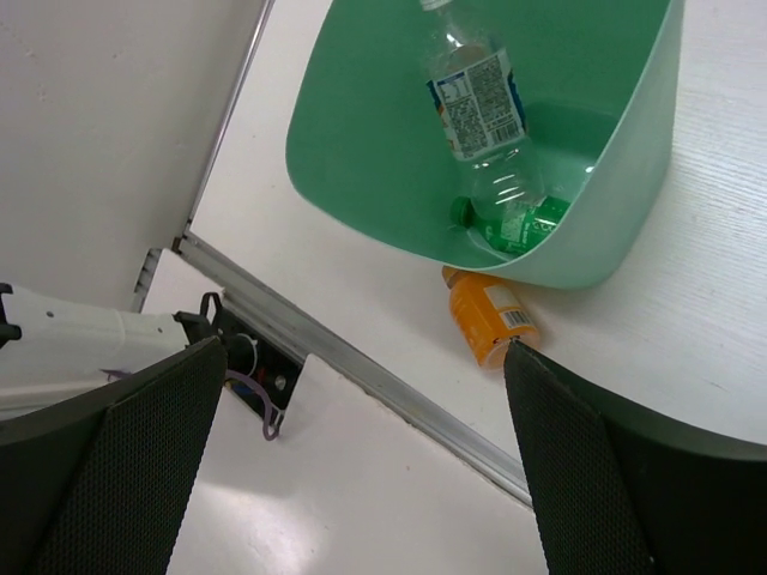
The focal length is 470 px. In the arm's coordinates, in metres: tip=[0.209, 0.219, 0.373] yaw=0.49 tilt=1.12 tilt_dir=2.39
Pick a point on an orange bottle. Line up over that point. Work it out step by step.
Orange bottle: at (485, 316)
Spot straight below the gripper: (587, 355)
Error right in the image ≈ -0.076 m
Error up in the image ≈ 0.035 m
Image right, in the arm's axes = (cos(yaw), sin(yaw)) = (cos(0.49), sin(0.49)) = (0.882, 0.471)
Image up, in the arm's axes = (-sin(yaw), cos(yaw)) = (-0.471, 0.882)
Move = error right · image right + error up · image up = -0.076 · (0.882, 0.471) + 0.035 · (-0.471, 0.882) = (-0.084, -0.005) m
New position = tip + move = (0.209, 0.219) + (-0.084, -0.005) = (0.125, 0.214) m
Distance to move = √((-0.084)² + (-0.005)²) = 0.084 m
Already lined up (within 0.02 m)? 0.084 ≥ 0.02, so no
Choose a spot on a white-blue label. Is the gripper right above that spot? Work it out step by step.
White-blue label: at (477, 102)
Spot straight below the gripper: (587, 355)
Error right in the image ≈ -0.039 m
Error up in the image ≈ 0.191 m
Image right, in the arm's axes = (cos(yaw), sin(yaw)) = (cos(0.49), sin(0.49)) = (0.882, 0.471)
Image up, in the arm's axes = (-sin(yaw), cos(yaw)) = (-0.471, 0.882)
Move = error right · image right + error up · image up = -0.039 · (0.882, 0.471) + 0.191 · (-0.471, 0.882) = (-0.124, 0.150) m
New position = tip + move = (0.209, 0.219) + (-0.124, 0.150) = (0.085, 0.369) m
Distance to move = √((-0.124)² + 0.150²) = 0.195 m
Lined up (within 0.02 m)? 0.195 ≥ 0.02, so no
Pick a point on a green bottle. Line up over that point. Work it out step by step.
Green bottle: at (518, 222)
Spot straight below the gripper: (587, 355)
Error right in the image ≈ -0.039 m
Error up in the image ≈ 0.117 m
Image right, in the arm's axes = (cos(yaw), sin(yaw)) = (cos(0.49), sin(0.49)) = (0.882, 0.471)
Image up, in the arm's axes = (-sin(yaw), cos(yaw)) = (-0.471, 0.882)
Move = error right · image right + error up · image up = -0.039 · (0.882, 0.471) + 0.117 · (-0.471, 0.882) = (-0.090, 0.085) m
New position = tip + move = (0.209, 0.219) + (-0.090, 0.085) = (0.119, 0.304) m
Distance to move = √((-0.090)² + 0.085²) = 0.124 m
Already lined up (within 0.02 m)? 0.124 ≥ 0.02, so no
